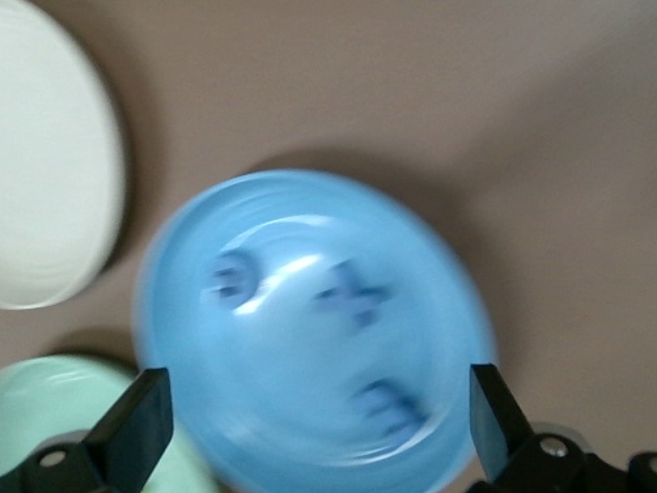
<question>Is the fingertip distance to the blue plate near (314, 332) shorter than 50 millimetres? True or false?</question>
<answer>False</answer>
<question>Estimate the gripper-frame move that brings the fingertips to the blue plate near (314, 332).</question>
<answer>11 millimetres left, 34 millimetres down and 114 millimetres forward</answer>
